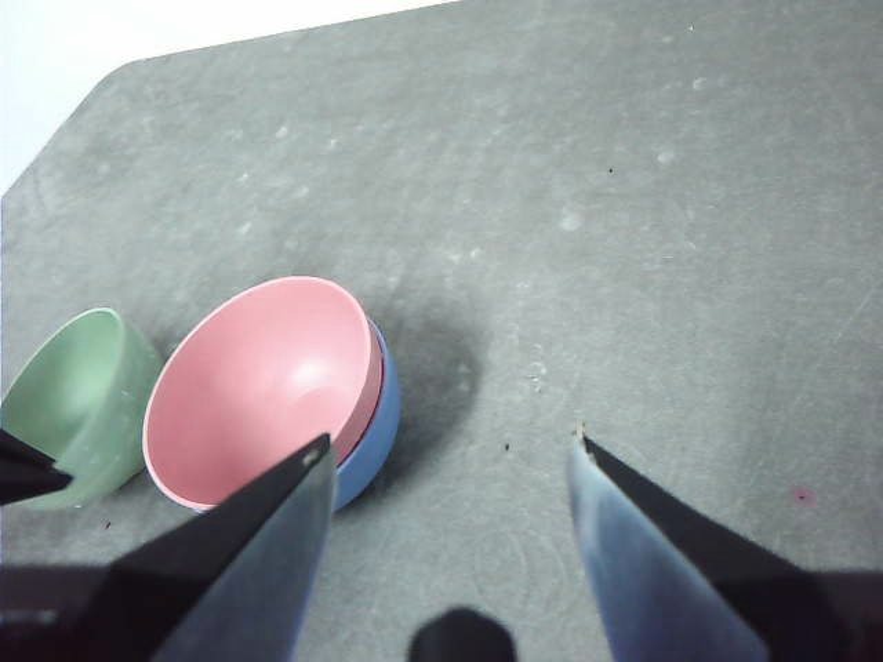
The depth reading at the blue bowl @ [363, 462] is 33.4 centimeters.
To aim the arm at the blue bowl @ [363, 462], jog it 4.7 centimeters left and 11.5 centimeters down.
